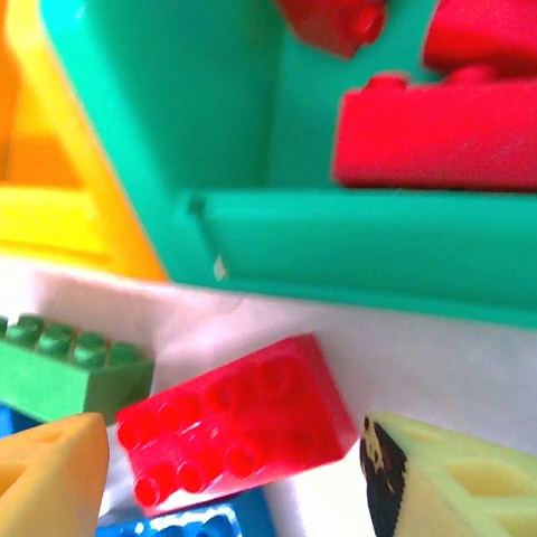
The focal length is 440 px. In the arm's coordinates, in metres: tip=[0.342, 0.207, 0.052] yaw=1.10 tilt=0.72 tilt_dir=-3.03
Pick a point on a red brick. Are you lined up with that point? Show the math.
Red brick: at (237, 420)
Where the gripper would land if lowered vertically: (268, 417)
Gap right in the picture ≈ -0.009 m
Gap up in the picture ≈ -0.002 m
Picture right, in the arm's axes = (cos(yaw), sin(yaw)) = (cos(1.10), sin(1.10)) = (0.454, 0.891)
Picture up, in the arm's axes = (-sin(yaw), cos(yaw)) = (-0.891, 0.454)
Move = gap right × picture right + gap up × picture up = -0.009 × (0.454, 0.891) + (-0.002) × (-0.891, 0.454) = (-0.002, -0.009) m
New position = tip + move = (0.342, 0.207) + (-0.002, -0.009) = (0.340, 0.198) m
Length of the move = √((-0.002)² + (-0.009)²) = 0.009 m
Lined up (within 0.02 m)? 0.009 < 0.02, so yes
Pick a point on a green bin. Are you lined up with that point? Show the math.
Green bin: at (210, 124)
Where the gripper would land if lowered vertically: (268, 417)
Gap right in the picture ≈ -0.002 m
Gap up in the picture ≈ 0.068 m
Picture right, in the arm's axes = (cos(yaw), sin(yaw)) = (cos(1.10), sin(1.10)) = (0.454, 0.891)
Picture up, in the arm's axes = (-sin(yaw), cos(yaw)) = (-0.891, 0.454)
Move = gap right × picture right + gap up × picture up = -0.002 × (0.454, 0.891) + 0.068 × (-0.891, 0.454) = (-0.061, 0.029) m
New position = tip + move = (0.342, 0.207) + (-0.061, 0.029) = (0.281, 0.236) m
Length of the move = √((-0.061)² + 0.029²) = 0.068 m
Lined up (within 0.02 m)? 0.068 ≥ 0.02, so no
